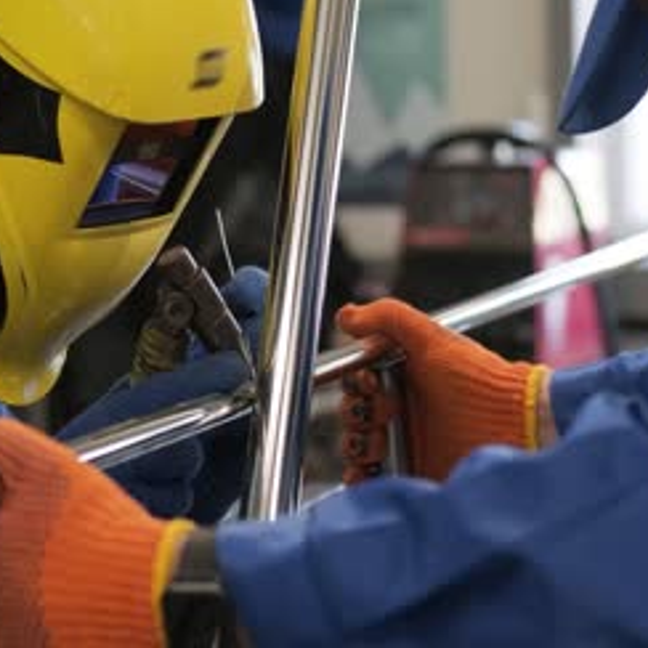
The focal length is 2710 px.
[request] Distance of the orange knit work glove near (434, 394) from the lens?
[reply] 5.3 feet.
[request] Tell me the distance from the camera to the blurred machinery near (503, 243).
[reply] 10.9 feet.
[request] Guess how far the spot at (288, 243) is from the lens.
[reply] 4.9 feet.
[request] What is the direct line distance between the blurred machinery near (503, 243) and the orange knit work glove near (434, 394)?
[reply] 5.7 feet.
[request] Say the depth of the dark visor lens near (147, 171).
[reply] 5.2 feet.
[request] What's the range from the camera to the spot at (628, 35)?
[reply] 4.9 feet.
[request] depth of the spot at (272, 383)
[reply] 4.9 feet.
